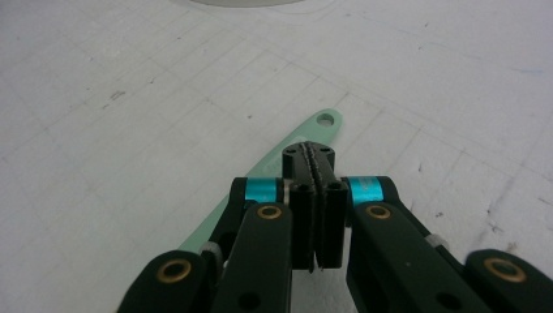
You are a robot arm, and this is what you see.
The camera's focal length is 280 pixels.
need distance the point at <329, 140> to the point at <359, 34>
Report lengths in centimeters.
Approximately 8.0 cm.

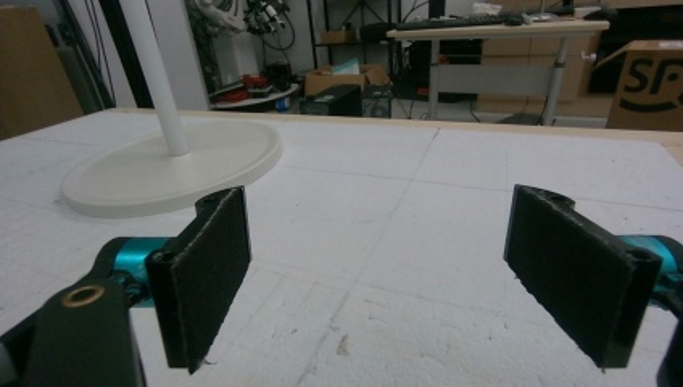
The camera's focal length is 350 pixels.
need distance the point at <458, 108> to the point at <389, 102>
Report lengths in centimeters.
Approximately 101.2 cm.

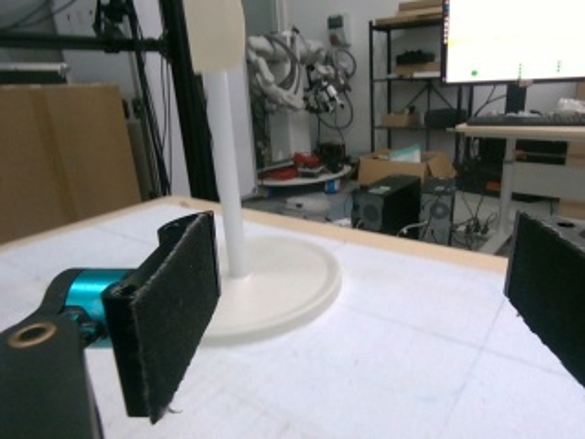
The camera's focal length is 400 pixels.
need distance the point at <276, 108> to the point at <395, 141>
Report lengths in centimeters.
Approximately 106.5 cm.

